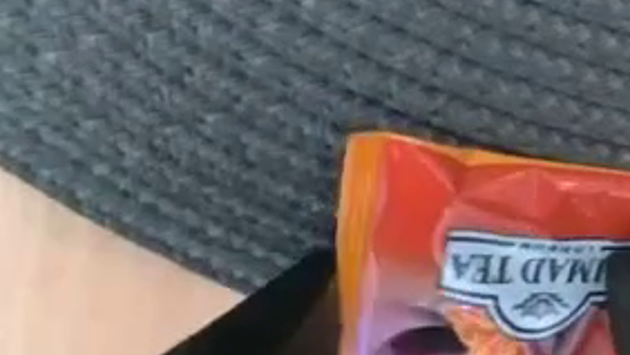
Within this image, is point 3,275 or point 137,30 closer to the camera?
point 137,30

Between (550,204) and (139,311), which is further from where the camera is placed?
(139,311)

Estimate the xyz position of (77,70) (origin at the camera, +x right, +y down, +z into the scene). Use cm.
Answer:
(-3.1, -1.4, 10.0)

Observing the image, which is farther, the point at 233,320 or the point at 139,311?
the point at 139,311

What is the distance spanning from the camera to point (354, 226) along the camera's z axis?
100 millimetres

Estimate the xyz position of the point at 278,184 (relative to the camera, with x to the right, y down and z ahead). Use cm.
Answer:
(-0.5, 0.1, 10.4)

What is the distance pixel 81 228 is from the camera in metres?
0.112

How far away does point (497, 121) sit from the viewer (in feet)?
0.316

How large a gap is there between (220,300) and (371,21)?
5.0 cm

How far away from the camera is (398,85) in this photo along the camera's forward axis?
3.78 inches

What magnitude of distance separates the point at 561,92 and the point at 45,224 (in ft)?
0.251

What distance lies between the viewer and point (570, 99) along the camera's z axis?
0.308 ft

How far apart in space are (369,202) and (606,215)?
0.106 feet

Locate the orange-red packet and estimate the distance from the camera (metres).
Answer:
(363, 336), 0.104 metres

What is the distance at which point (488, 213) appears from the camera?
0.094 meters

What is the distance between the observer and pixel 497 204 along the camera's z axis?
0.094 m

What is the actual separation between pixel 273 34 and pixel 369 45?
1.2 cm

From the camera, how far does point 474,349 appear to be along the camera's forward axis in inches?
4.05
